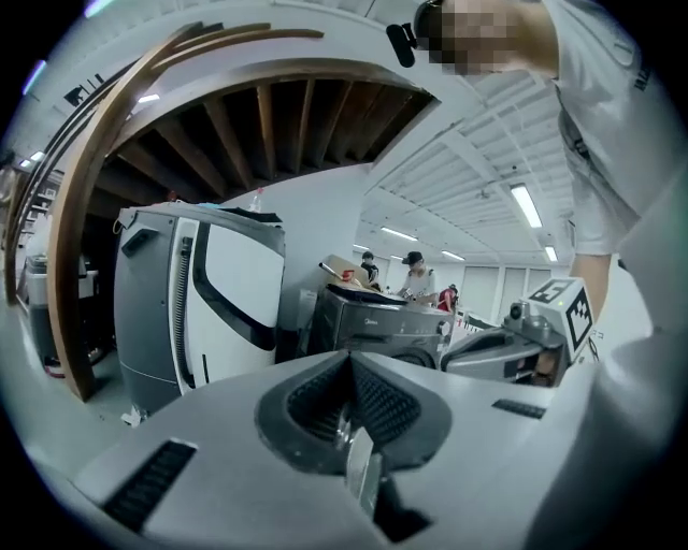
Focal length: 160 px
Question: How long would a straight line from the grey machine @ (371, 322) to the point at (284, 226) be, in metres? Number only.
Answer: 1.57

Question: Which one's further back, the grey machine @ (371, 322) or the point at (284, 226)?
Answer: point at (284, 226)

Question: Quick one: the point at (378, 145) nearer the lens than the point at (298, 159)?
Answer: No

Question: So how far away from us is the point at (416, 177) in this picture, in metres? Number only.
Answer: 2.19

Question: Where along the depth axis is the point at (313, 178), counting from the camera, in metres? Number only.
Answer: 1.74

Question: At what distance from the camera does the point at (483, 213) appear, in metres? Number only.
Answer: 2.51

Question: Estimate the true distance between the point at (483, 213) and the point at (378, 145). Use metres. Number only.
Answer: 2.44

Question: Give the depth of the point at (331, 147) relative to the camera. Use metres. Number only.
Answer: 1.48

